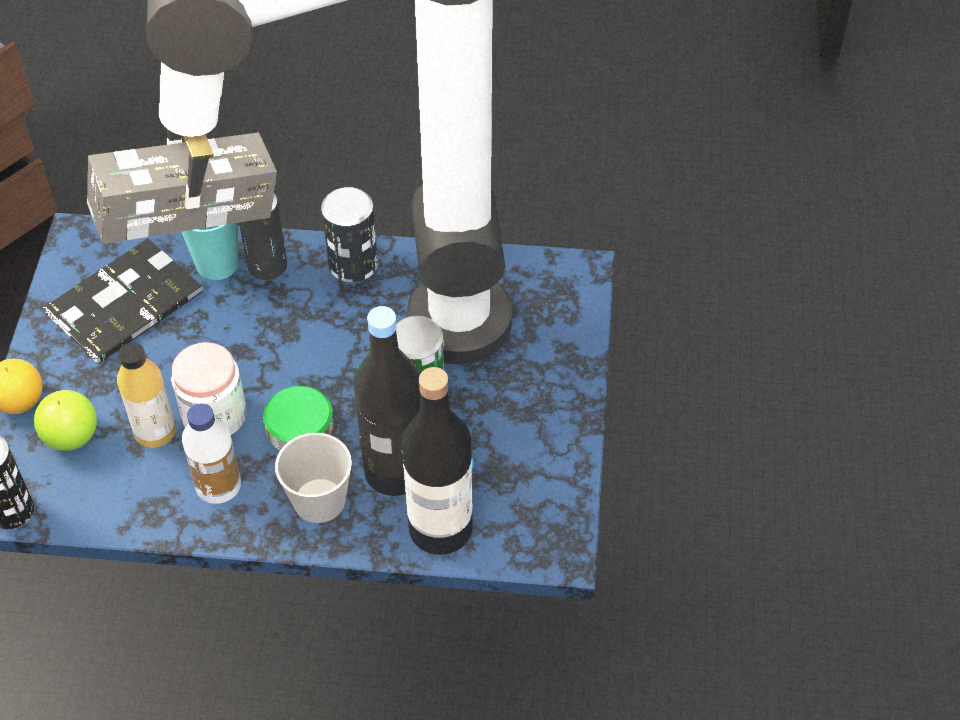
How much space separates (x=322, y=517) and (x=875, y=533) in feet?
3.714

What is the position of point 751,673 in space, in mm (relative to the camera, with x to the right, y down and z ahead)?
(425, 490, 2469)

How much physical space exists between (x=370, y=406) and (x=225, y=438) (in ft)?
0.614

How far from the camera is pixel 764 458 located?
270.7cm

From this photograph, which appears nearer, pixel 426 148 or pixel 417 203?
pixel 426 148

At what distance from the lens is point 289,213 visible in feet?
9.993

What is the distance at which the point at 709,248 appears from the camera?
298.8 cm

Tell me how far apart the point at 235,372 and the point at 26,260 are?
122.7 centimetres

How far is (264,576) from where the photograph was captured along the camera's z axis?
2.575 meters

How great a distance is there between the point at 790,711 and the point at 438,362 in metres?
0.918

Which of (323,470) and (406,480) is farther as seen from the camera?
(323,470)

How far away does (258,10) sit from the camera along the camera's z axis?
1.560 metres

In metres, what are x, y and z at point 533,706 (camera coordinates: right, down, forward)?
(0.083, 0.535, 2.438)

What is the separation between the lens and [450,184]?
5.869 ft

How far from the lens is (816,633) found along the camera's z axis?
2510 mm

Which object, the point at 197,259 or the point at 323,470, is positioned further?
the point at 197,259

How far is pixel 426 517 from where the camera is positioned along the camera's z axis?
179.2 centimetres

